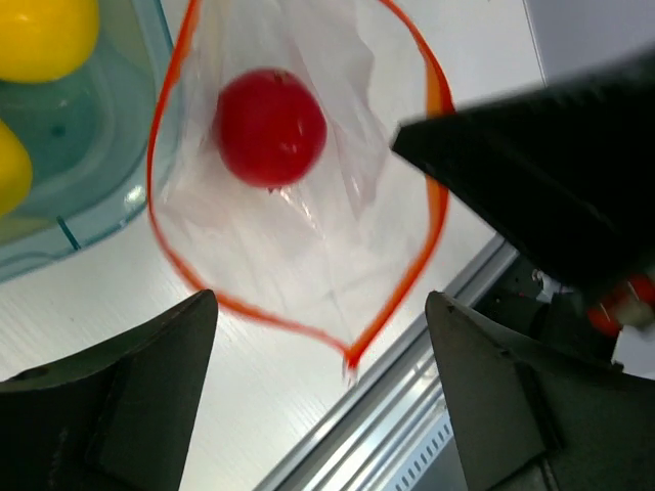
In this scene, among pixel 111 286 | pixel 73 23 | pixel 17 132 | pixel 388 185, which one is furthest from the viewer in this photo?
pixel 388 185

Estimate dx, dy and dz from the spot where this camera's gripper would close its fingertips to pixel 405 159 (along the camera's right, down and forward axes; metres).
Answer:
(0.032, -0.054, 0.005)

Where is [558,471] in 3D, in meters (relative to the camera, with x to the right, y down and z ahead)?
(0.040, 0.039, 0.069)

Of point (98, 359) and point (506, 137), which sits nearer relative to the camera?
point (98, 359)

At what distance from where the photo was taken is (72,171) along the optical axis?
9.77 inches

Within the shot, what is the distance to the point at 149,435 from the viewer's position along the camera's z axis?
0.092 metres

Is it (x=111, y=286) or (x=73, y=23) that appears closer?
(x=73, y=23)

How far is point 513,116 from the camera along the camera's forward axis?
12.6 cm

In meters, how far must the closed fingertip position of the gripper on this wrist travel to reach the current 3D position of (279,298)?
0.195

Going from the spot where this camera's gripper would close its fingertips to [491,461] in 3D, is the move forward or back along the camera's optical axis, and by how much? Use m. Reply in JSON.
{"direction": "back", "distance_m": 0.056}

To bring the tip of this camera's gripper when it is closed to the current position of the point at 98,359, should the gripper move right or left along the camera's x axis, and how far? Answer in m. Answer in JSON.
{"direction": "left", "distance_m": 0.046}

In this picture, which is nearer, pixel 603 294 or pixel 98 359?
pixel 98 359

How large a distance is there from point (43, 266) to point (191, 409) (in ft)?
0.391

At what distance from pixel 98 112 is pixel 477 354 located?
26.4 cm

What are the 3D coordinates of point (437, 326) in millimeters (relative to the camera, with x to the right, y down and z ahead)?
(38, 27, 138)

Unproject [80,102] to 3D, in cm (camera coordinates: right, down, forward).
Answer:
(-15.5, -9.1, 24.6)

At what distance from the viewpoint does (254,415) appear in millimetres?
340

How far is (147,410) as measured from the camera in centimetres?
9.1

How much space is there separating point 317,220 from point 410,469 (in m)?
0.317

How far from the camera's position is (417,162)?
15.1 cm

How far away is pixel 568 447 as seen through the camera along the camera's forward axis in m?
0.064

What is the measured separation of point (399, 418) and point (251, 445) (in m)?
0.175

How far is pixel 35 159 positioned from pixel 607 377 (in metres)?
0.292

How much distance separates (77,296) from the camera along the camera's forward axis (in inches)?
10.16

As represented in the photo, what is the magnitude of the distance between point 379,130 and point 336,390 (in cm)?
25.2

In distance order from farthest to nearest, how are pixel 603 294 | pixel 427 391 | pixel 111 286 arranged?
pixel 427 391 → pixel 111 286 → pixel 603 294

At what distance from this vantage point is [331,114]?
13.59 inches
